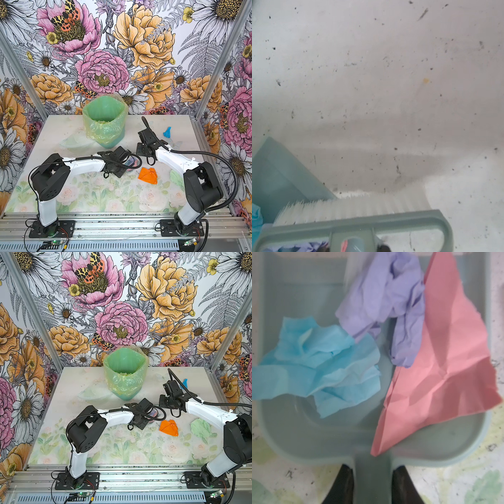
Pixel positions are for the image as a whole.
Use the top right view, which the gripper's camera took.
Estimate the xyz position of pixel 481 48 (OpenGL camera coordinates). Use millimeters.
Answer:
(75, 54, -188)

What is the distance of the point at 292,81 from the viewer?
0.205 m

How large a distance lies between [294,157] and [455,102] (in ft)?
0.450

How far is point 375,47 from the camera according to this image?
0.650ft

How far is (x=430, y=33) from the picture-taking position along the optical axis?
193 millimetres

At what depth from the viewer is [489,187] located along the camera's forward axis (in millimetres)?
182

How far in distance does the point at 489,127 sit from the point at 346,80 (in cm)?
11.4

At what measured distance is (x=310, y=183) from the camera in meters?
0.197

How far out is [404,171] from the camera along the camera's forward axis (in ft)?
0.621

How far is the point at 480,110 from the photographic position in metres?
0.186

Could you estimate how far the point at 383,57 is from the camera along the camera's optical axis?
0.645 ft

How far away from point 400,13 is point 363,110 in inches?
3.16

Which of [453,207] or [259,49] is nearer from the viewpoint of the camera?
[453,207]

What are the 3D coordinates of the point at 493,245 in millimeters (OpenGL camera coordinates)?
(79, -78, -179)

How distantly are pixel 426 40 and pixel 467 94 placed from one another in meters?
0.050

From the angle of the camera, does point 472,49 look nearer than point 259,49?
Yes
